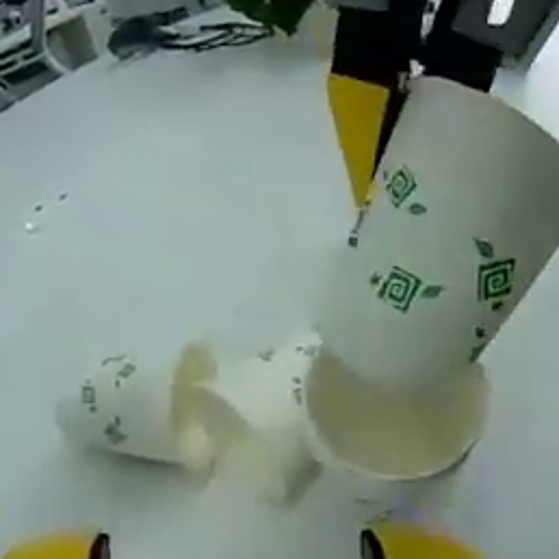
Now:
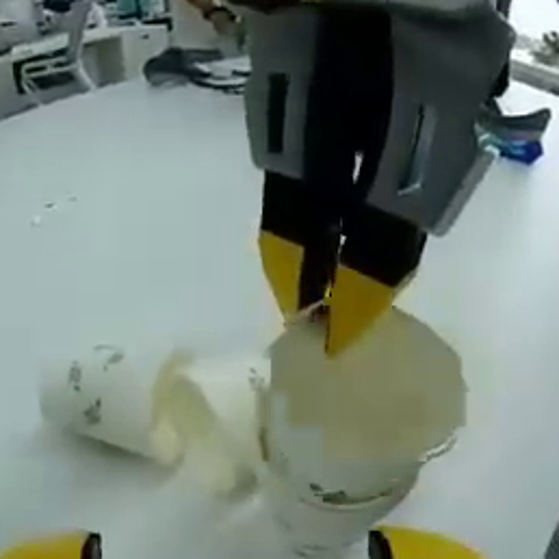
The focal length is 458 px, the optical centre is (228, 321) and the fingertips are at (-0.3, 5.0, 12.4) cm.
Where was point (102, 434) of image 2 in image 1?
[127, 449]
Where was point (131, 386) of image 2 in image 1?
[147, 396]
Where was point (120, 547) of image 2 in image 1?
[163, 557]
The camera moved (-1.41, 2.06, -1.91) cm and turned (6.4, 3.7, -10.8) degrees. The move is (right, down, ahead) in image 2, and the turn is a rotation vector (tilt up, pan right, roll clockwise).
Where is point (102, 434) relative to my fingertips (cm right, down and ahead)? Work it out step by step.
Match in image 1: (127, 449)
Lens distortion: small
Without the rotation = (127, 449) rotated by (-6.4, -3.7, 10.8) degrees = (63, 483)
Parallax in y = 483 - 434 = 49 px
Pixels from centre = 483 - 321 = 162 px
Depth = (focal length * move down - pixels from centre * move ahead) / parallax = (458 * 2.06 - 162 * (-1.91)) / 49 = (943.48 - (-309.42)) / 49 = 1252.9 / 49 = 25.6 cm
Right of the camera: about -7.4 cm
Down from the camera: about 6.6 cm
Offset = (right, down, depth) - fingertips = (-7.4, 6.6, 25.6) - (-0.3, 5.0, 12.4) = (-7.1, 1.6, 13.2) cm
Would closing now pinch that exact spot? no
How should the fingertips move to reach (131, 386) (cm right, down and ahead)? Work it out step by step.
Match in image 1: (147, 396)
Lens distortion: small
Without the rotation = (147, 396) rotated by (-6.4, -3.7, 10.8) degrees = (96, 431)
Parallax in y = 431 - 386 = 45 px
Pixels from centre = 431 - 321 = 110 px
Depth = (focal length * move down - pixels from centre * move ahead) / parallax = (458 * 2.06 - 110 * (-1.91)) / 45 = (943.48 - (-210.1)) / 45 = 1153.58 / 45 = 25.6 cm
Right of the camera: about -5.6 cm
Down from the camera: about 3.7 cm
Offset = (right, down, depth) - fingertips = (-5.6, 3.7, 25.6) - (-0.3, 5.0, 12.4) = (-5.3, -1.3, 13.2) cm
Would closing now pinch that exact spot? no
